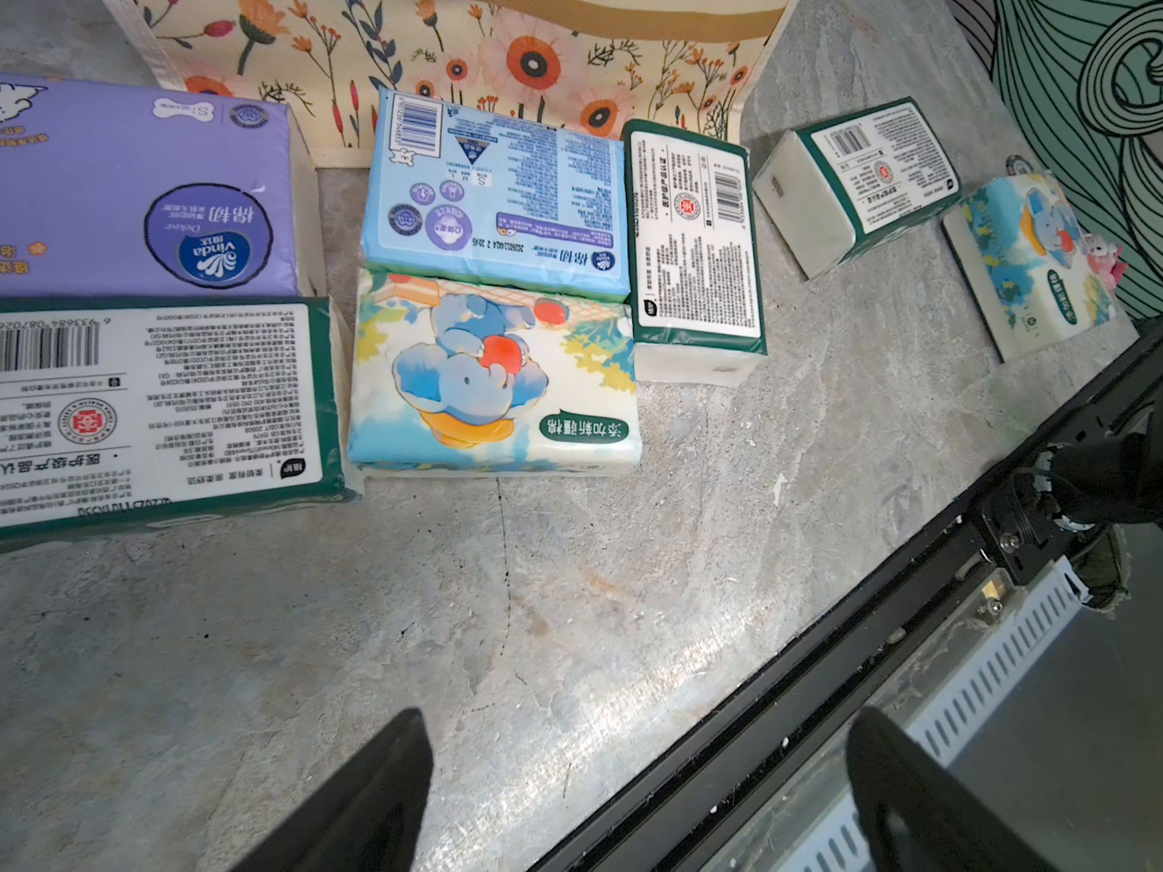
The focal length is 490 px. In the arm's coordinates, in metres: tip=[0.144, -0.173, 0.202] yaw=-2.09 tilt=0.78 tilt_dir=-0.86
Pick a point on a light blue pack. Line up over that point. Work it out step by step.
Light blue pack: at (496, 195)
Going straight down, the gripper lands at: (532, 630)
Gap right in the picture ≈ -0.036 m
Gap up in the picture ≈ 0.212 m
Picture right, in the arm's axes = (cos(yaw), sin(yaw)) = (cos(-2.09), sin(-2.09)) = (-0.496, -0.868)
Picture up, in the arm's axes = (-sin(yaw), cos(yaw)) = (0.868, -0.496)
Move = gap right × picture right + gap up × picture up = -0.036 × (-0.496, -0.868) + 0.212 × (0.868, -0.496) = (0.202, -0.074) m
Target = tip + move = (0.144, -0.173) + (0.202, -0.074) = (0.346, -0.247) m
Length of the move = √(0.202² + (-0.074)²) = 0.215 m
Lined up before the move (within 0.02 m)? 0.215 ≥ 0.02, so no
